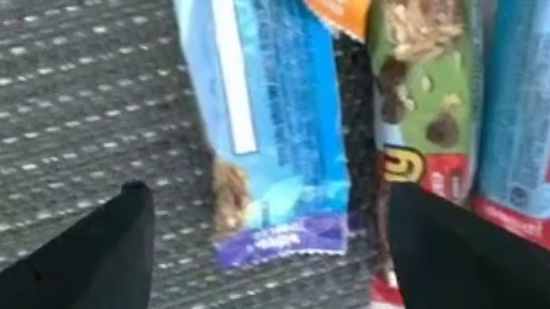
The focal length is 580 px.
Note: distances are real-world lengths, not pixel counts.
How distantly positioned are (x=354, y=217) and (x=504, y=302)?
9.0 centimetres

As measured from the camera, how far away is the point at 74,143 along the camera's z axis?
14.5 cm

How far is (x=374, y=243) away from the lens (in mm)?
167

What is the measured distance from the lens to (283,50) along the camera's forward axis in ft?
0.43

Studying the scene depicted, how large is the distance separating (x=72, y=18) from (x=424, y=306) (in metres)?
0.10

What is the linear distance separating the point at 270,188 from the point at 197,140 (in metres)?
0.03

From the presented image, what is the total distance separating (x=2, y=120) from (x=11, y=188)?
17mm

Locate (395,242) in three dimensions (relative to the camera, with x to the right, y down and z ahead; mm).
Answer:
(21, 15, 106)

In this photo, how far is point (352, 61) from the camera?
0.516 feet

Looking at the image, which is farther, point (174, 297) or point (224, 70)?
point (174, 297)

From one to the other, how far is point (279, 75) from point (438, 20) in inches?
1.59

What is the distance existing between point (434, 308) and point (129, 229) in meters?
0.05

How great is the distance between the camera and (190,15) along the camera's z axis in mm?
134

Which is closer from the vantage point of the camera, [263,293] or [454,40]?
[454,40]

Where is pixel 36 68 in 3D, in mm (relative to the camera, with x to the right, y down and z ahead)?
(-60, -21, 140)

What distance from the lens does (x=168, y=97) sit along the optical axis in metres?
0.15

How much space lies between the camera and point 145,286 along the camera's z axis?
3.87 inches

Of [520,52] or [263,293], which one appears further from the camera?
[263,293]

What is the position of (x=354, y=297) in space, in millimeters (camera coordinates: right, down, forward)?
(22, 40, 169)

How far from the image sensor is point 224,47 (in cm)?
13.1

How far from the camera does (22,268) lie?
70 mm
